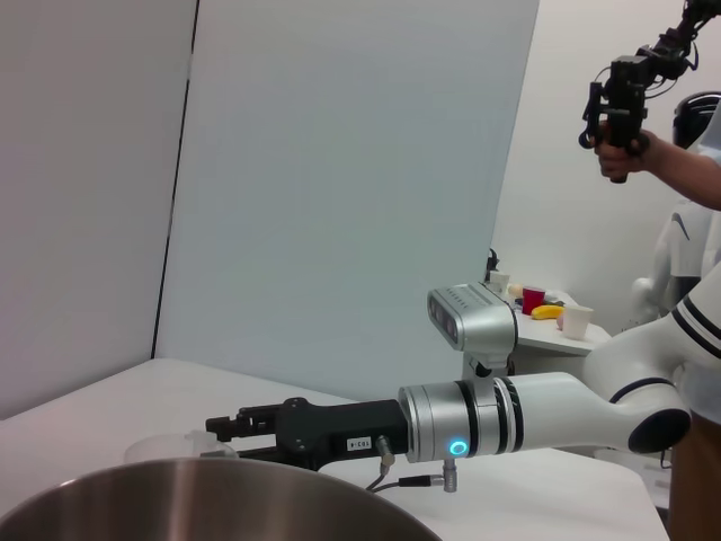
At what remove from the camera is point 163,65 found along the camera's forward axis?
0.800 meters

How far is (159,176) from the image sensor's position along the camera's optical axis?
32.94 inches

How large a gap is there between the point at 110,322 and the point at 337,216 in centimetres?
29.4

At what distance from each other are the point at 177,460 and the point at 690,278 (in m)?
1.979

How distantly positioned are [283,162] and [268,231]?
8.8 centimetres

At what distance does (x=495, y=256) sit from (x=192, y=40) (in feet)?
6.249

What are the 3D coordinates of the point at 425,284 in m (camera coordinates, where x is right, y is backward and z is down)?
(0.088, -0.838, 0.014)

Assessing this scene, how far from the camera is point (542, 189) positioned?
2537 mm

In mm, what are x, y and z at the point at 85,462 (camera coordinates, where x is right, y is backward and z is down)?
(-225, -583, 160)

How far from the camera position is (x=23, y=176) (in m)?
0.615

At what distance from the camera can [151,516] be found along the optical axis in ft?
1.243

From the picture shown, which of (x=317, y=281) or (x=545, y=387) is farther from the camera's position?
(x=317, y=281)

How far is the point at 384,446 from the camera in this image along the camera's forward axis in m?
0.525

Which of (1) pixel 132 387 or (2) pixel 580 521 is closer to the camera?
(2) pixel 580 521

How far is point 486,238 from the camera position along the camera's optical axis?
81.7 cm

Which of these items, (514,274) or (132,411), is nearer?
(132,411)

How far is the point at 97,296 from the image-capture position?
760mm
